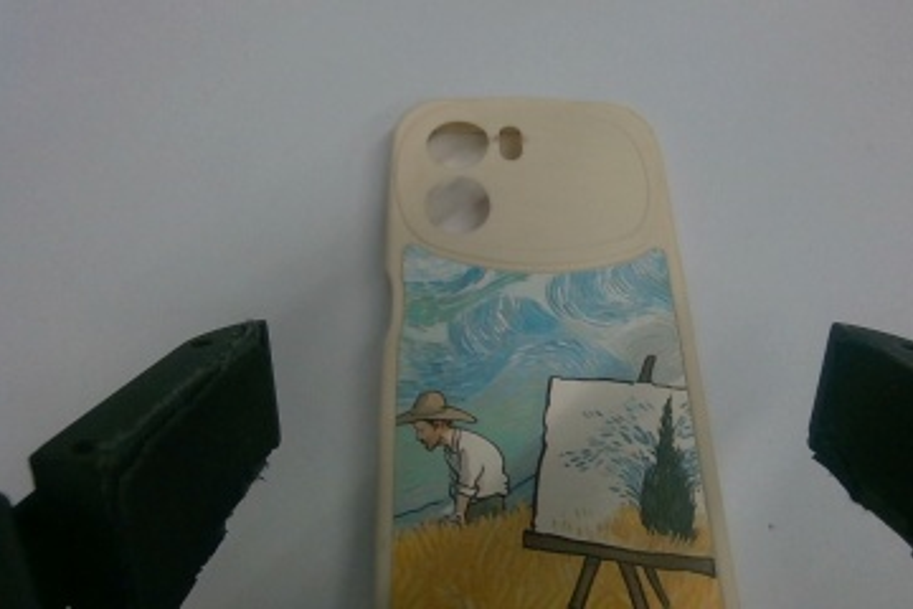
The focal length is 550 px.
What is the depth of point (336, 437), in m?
0.142
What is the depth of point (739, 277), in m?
0.168
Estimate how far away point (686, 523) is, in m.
0.128
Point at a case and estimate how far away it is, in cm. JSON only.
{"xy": [533, 369], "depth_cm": 14.0}
